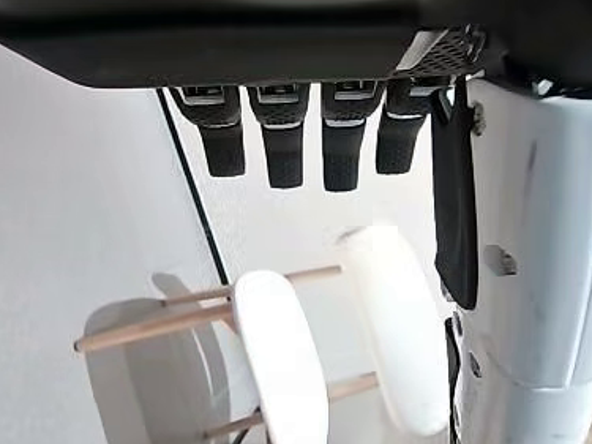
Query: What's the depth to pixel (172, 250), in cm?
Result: It's roughly 133.1 centimetres from the lens.
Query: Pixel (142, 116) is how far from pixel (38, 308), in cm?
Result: Approximately 69.8 centimetres.
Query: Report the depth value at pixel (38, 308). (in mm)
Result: Maybe 841 millimetres.
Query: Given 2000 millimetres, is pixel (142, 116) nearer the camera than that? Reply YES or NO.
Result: YES
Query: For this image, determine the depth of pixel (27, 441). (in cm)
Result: Around 74.5 centimetres.
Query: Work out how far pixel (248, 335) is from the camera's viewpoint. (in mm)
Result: It's 808 millimetres away.
